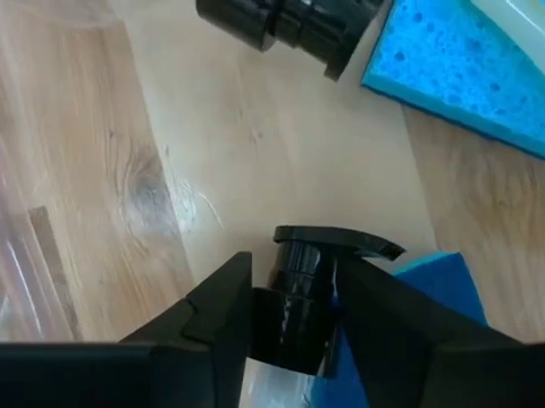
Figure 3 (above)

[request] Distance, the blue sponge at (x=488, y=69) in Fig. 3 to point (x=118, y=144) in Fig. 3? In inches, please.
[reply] 4.9in
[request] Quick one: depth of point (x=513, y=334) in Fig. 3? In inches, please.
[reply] 5.2in
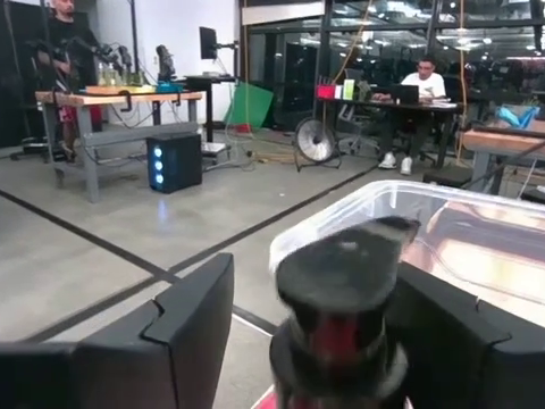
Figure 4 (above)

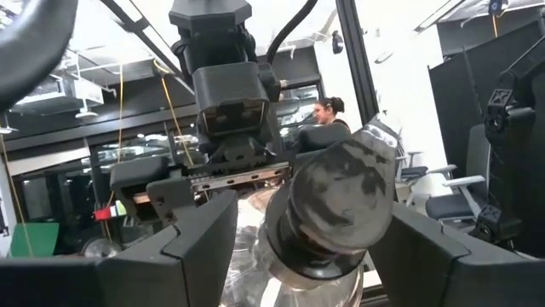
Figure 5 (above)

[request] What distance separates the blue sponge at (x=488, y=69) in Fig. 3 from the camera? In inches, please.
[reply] 4.6in
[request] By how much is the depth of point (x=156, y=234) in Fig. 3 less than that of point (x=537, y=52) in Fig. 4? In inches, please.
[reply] 137.1in
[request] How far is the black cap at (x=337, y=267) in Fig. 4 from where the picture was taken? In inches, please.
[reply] 2.8in
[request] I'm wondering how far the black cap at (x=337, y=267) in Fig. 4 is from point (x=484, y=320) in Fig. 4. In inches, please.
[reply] 1.1in
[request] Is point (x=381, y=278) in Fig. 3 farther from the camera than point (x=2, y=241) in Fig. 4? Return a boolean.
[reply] false
